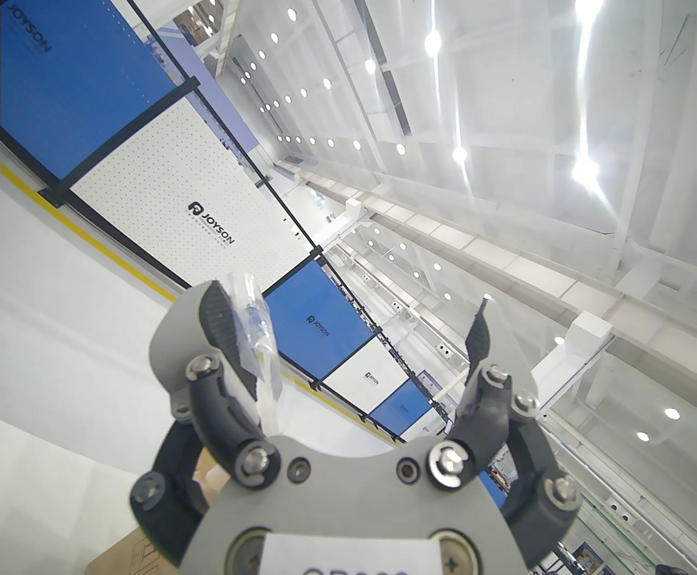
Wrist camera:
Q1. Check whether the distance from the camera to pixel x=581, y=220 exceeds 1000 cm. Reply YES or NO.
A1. NO

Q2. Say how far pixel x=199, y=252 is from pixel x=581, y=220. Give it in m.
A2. 8.79 m

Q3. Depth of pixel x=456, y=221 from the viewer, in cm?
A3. 1043 cm

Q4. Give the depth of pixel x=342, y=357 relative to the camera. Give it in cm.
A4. 324 cm

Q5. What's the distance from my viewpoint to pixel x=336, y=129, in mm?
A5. 12520 mm

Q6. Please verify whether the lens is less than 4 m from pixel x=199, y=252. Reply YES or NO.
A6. YES

